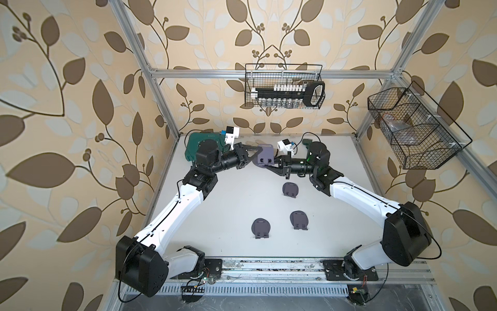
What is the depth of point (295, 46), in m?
0.850
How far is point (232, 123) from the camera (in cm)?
119.0
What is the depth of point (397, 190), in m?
0.942
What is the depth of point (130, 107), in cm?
82.9
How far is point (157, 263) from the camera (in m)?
0.404
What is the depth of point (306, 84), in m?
0.809
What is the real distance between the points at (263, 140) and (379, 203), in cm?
80.0
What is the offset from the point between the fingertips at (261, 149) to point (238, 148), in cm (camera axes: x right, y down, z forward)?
-7.6, -0.2, -6.9
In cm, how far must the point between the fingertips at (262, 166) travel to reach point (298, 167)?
13.0
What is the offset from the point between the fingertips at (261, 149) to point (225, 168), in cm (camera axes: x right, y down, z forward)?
-11.9, 6.4, -5.7
